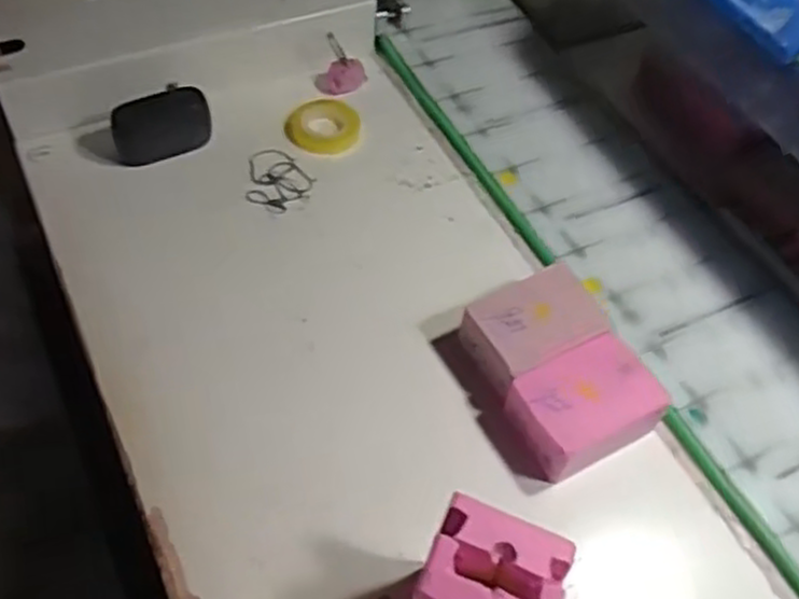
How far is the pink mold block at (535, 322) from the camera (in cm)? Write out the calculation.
Opposite edges: (472, 358), (585, 287)
True size ≈ 7.2 cm
Apparent size = √((585 − 472)² + (358 − 287)²) = 133 px
Focal length ≈ 810 px
Depth = focal length × true size / apparent size = 810 × 7.2 / 133 = 43.8 cm
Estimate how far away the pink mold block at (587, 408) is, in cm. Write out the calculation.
Opposite edges: (524, 440), (649, 370)
True size ≈ 7.3 cm
Apparent size = √((649 − 524)² + (440 − 370)²) = 143 px
Depth = focal length × true size / apparent size = 810 × 7.3 / 143 = 41.3 cm
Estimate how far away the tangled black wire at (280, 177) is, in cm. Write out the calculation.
Opposite edges: (250, 180), (315, 180)
True size ≈ 4.1 cm
Apparent size = 315 − 250 = 65 px
Depth = focal length × true size / apparent size = 810 × 4.1 / 65 = 51.1 cm
